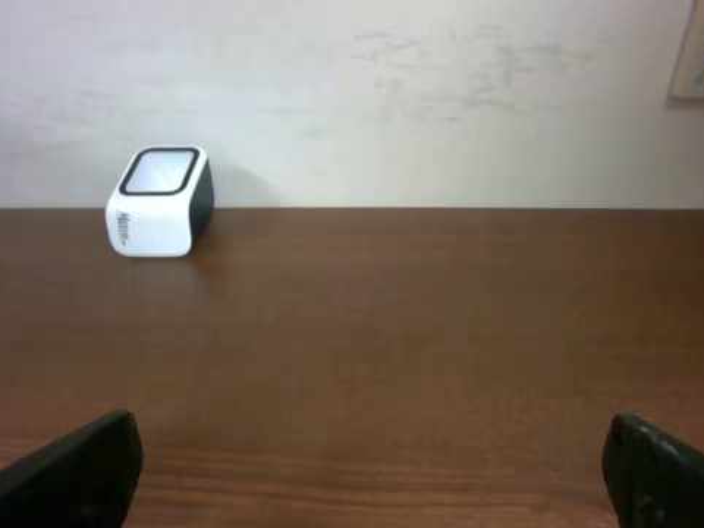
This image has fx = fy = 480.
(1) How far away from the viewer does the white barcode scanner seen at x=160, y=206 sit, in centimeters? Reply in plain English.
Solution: In camera coordinates, the white barcode scanner seen at x=160, y=206 has a depth of 49.4 centimeters.
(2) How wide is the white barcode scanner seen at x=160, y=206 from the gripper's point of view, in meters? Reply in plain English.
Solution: The true width of the white barcode scanner seen at x=160, y=206 is 0.113 meters.
